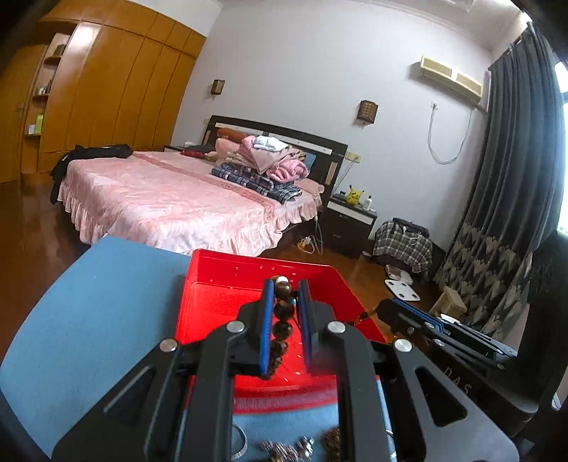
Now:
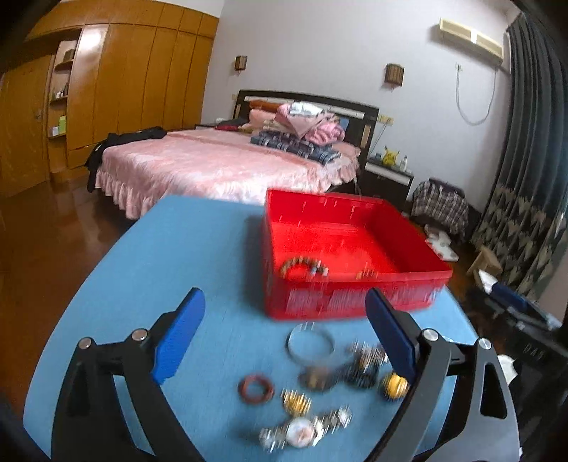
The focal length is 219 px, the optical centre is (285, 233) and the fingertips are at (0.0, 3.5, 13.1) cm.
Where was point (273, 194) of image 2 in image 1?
[201, 258]
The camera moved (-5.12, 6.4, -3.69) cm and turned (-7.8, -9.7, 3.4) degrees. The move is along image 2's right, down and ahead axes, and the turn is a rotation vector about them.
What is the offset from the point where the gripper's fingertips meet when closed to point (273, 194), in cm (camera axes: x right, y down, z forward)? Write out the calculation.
Same point in image 1: (201, 258)
Lens distortion: small
With the camera's turn undone = (201, 258) rotated by (7.8, 9.7, -3.4) degrees = (242, 231)
Parallax in y = 231 - 194 = 37 px
Pixels from centre = 231 - 233 = -2 px
Depth = (focal length * move down - pixels from centre * move ahead) / parallax = (219 * 6.4 - (-2) * (-3.69)) / 37 = (1401.6 - 7.38) / 37 = 1394.22 / 37 = 37.7 cm
Right of the camera = (x - centre x) * depth / focal length = (273 - 285) * 37.7 / 219 = -2.1 cm
Down from the camera = (y - centre y) * depth / focal length = (194 - 233) * 37.7 / 219 = -6.7 cm
Offset = (right, down, depth) - fingertips = (-2.1, -6.7, 37.7) - (0.0, 3.5, 13.1) = (-2.1, -10.2, 24.6) cm
Between the fingers? no
